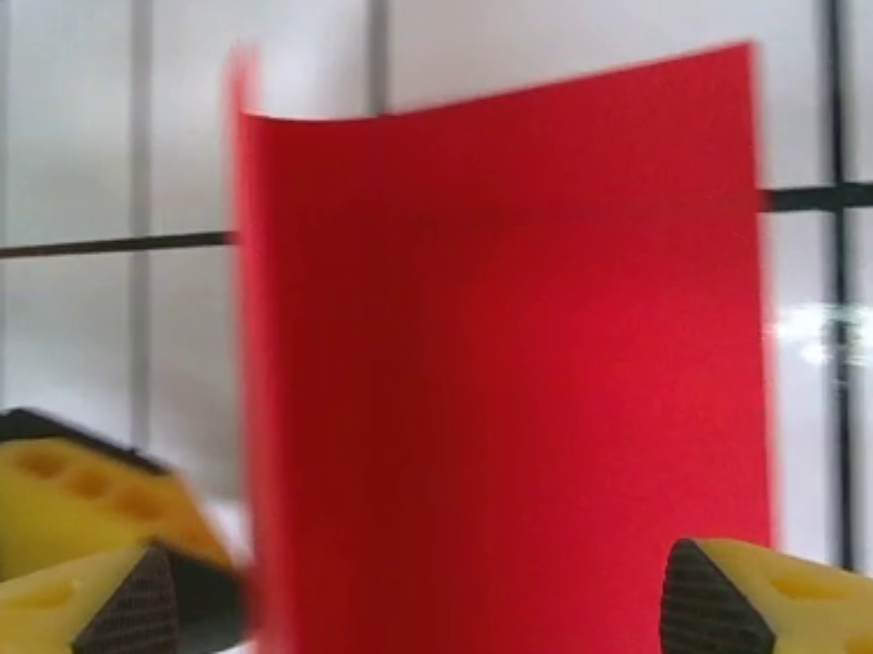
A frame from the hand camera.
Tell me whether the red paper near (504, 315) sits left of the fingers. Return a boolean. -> False
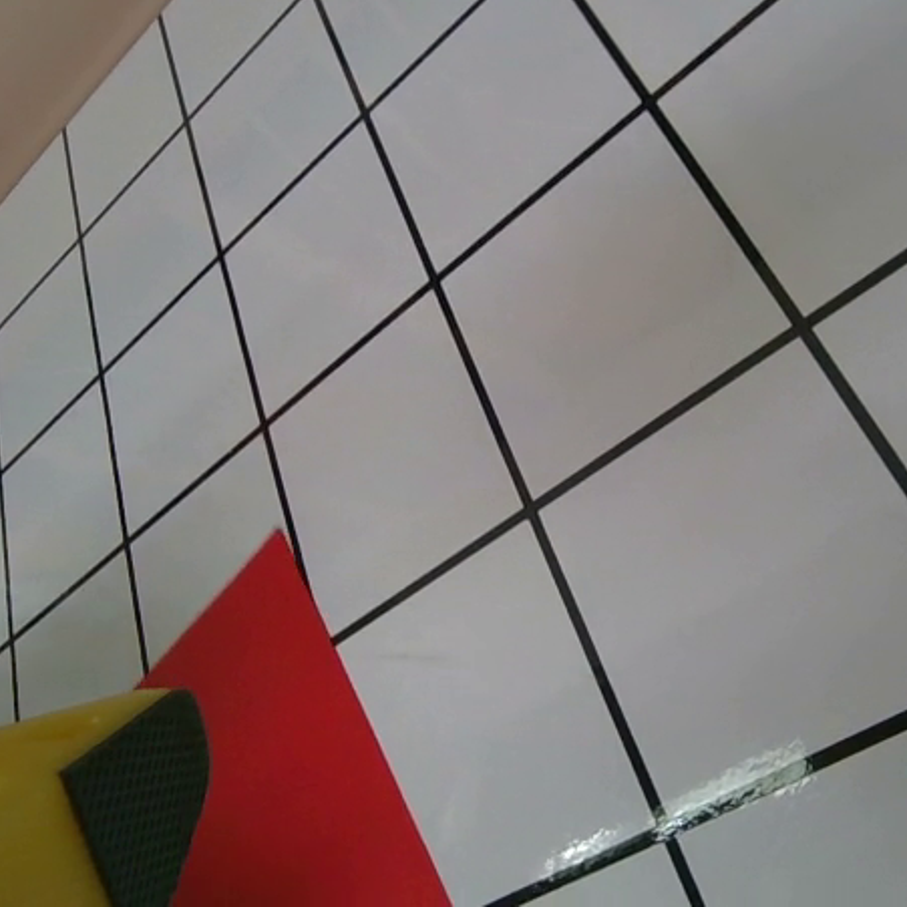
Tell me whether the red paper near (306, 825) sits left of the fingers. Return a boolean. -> True
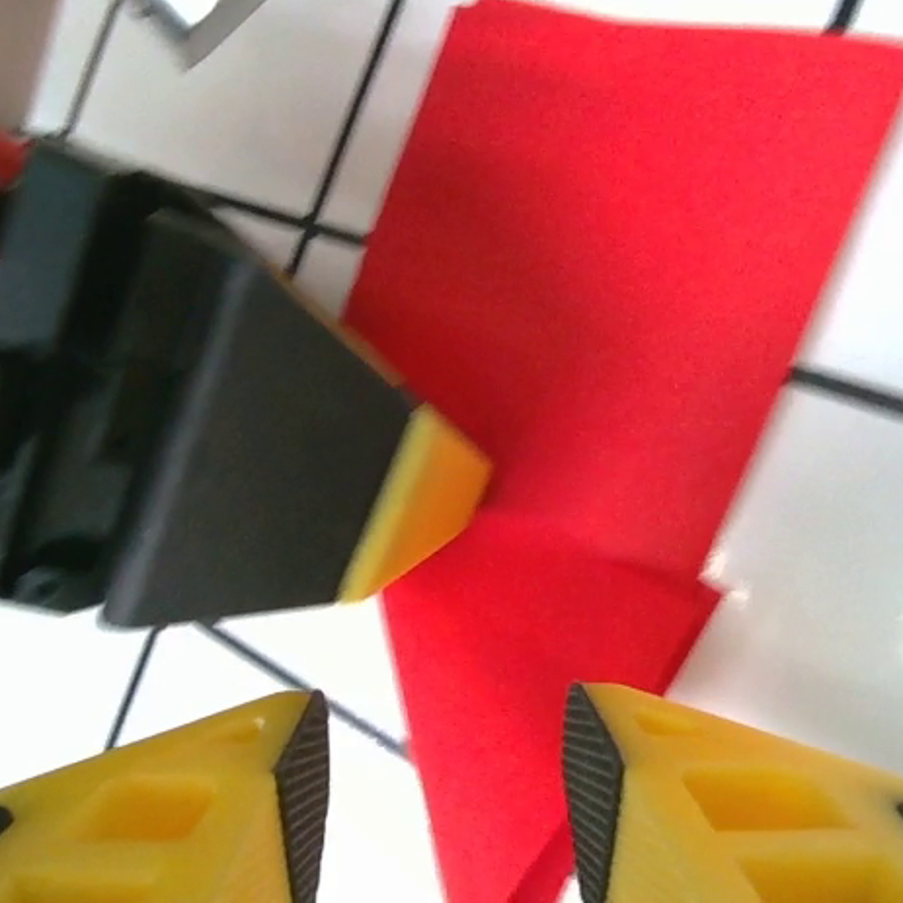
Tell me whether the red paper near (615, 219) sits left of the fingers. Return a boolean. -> False
